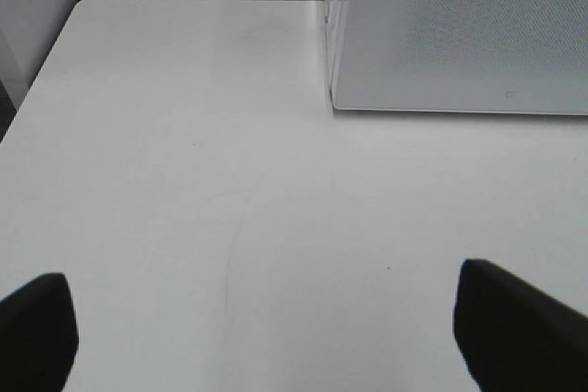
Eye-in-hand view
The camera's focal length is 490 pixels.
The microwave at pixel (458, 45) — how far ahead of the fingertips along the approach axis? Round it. Approx. 39 cm.
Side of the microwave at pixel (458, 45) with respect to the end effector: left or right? Right for the microwave at pixel (458, 45).
